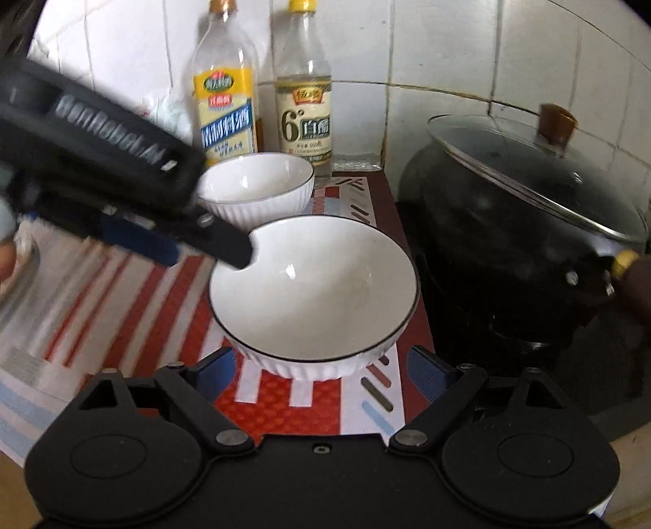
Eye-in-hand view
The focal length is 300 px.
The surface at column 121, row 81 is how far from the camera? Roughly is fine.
30 centimeters

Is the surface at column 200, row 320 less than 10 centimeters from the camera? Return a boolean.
False

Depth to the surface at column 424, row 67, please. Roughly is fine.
29 centimeters

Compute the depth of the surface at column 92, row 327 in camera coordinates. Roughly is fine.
20 centimeters

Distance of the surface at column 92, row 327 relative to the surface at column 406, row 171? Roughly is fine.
42 centimeters

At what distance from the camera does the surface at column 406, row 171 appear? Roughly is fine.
40 centimeters

